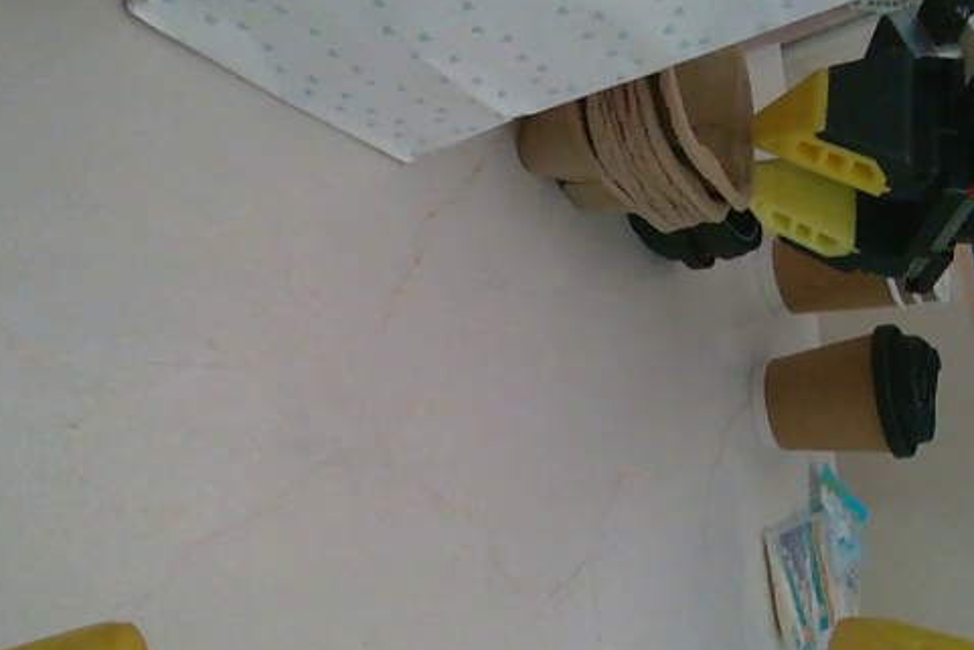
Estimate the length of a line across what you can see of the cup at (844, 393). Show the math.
True size ≈ 7.4 cm
Edges: (841, 451), (847, 340)
Size in pixels = √((847 − 841)² + (451 − 340)²) = 111 px
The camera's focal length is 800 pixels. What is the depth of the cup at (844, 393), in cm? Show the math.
Depth = focal length × true size / size in pixels = 800 × 7.4 / 111 = 53.3 cm
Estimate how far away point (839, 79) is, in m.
0.33
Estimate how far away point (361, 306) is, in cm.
27.1
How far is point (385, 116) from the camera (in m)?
0.26
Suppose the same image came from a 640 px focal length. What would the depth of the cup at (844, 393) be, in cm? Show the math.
Depth = focal length × true size / size in pixels = 640 × 7.4 / 111 = 42.7 cm
